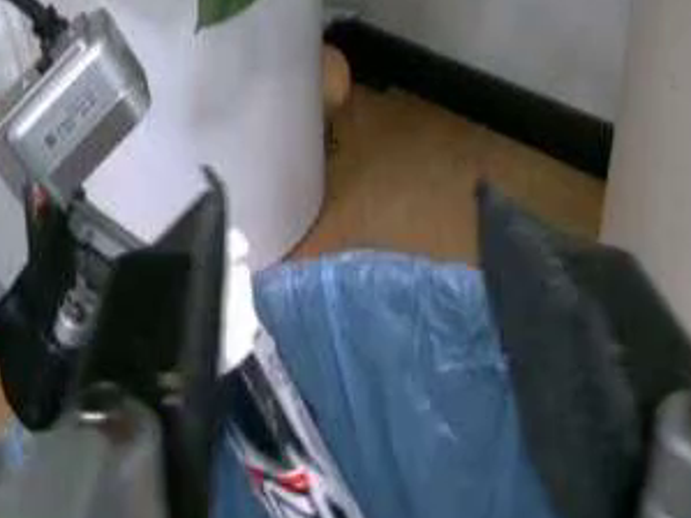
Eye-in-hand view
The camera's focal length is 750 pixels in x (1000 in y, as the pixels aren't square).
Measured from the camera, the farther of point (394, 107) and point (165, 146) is point (394, 107).
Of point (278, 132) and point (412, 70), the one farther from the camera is point (412, 70).
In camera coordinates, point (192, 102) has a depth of 77.3 cm.
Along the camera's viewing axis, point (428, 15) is 112.2 cm out.
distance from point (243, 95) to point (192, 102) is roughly 5.8 cm
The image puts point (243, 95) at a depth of 80.0 cm.
